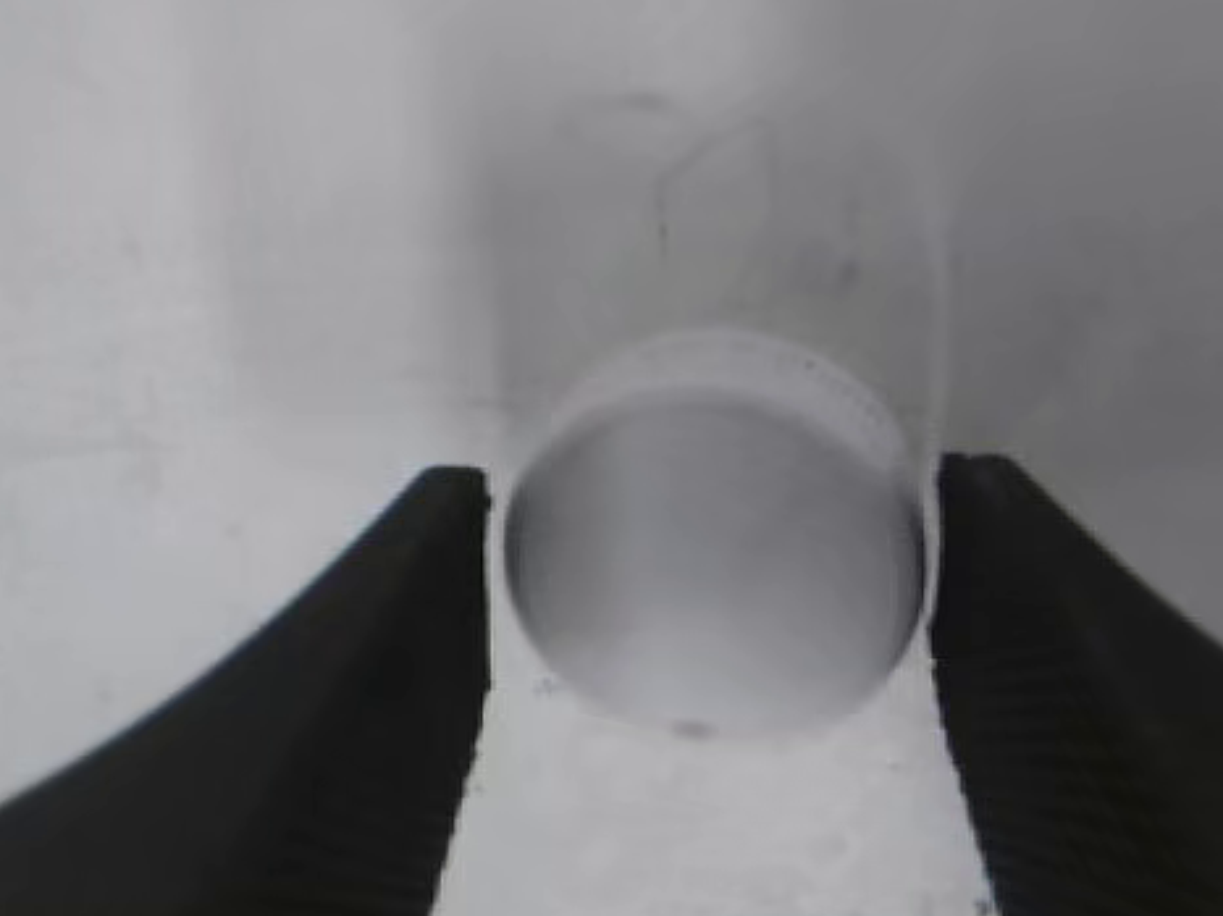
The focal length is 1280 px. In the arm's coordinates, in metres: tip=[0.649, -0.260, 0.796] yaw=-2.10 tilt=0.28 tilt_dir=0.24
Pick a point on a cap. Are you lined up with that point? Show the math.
Cap: at (715, 552)
Spot straight below the gripper: (712, 558)
Offset right in the image ≈ 0.001 m
Offset up in the image ≈ 0.004 m
Image right, in the arm's axes = (cos(yaw), sin(yaw)) = (cos(-2.10), sin(-2.10)) = (-0.505, -0.863)
Image up, in the arm's axes = (-sin(yaw), cos(yaw)) = (0.863, -0.505)
Move = offset right * image right + offset up * image up = 0.001 * (-0.505, -0.863) + 0.004 * (0.863, -0.505) = (0.003, -0.003) m
Target = tip + move = (0.649, -0.260) + (0.003, -0.003) = (0.652, -0.263) m
Distance to move = sqrt(0.003^2 + (-0.003)^2) = 0.004 m
Lined up (within 0.02 m)? 0.004 < 0.02, so yes
